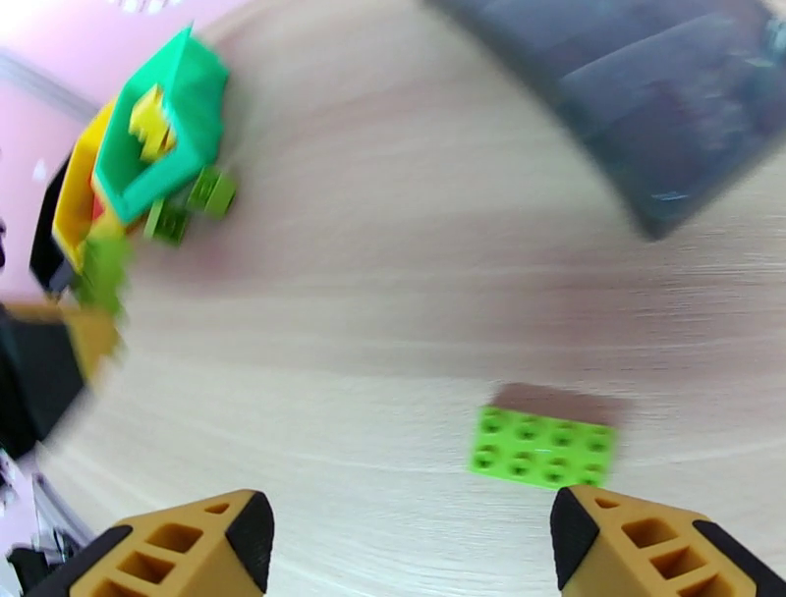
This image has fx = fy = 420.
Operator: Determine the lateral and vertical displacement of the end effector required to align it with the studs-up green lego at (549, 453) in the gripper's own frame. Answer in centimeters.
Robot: right 5.9 and down 4.3
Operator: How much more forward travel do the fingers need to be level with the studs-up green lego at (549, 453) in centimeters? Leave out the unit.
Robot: 5.7
